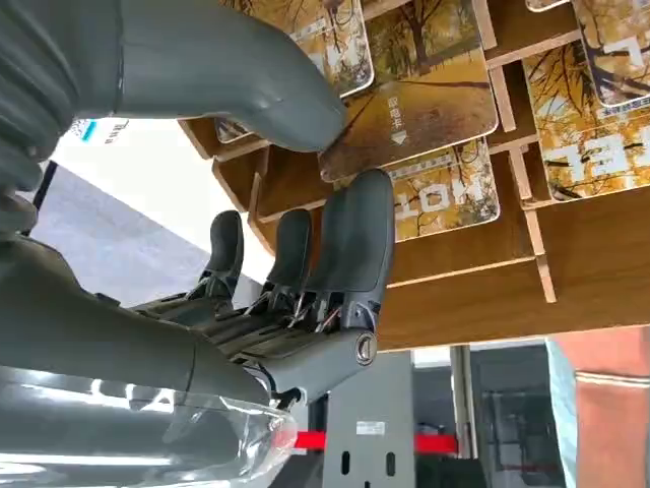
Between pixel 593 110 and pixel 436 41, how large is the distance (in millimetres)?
50

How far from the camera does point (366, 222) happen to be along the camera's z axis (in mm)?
136

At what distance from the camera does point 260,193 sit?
18.8 centimetres

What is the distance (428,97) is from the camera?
0.426 ft

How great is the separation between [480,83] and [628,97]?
3.6cm

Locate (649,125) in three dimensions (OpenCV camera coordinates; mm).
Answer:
(89, -33, 119)

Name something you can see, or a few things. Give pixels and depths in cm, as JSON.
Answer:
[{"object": "card", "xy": [414, 97], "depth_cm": 13.2}]

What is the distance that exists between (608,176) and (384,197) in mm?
64

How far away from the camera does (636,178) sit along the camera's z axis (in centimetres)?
11.9

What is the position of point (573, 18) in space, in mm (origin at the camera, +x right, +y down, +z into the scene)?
(68, -61, 118)

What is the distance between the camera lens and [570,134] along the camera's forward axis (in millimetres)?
129

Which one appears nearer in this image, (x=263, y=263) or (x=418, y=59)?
(x=418, y=59)

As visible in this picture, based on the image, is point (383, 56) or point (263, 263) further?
point (263, 263)

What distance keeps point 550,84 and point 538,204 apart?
0.132 ft

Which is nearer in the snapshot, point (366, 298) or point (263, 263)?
point (366, 298)

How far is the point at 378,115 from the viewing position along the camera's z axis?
5.40 inches

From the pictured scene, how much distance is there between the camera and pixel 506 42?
0.418 ft

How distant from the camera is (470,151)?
0.139 metres
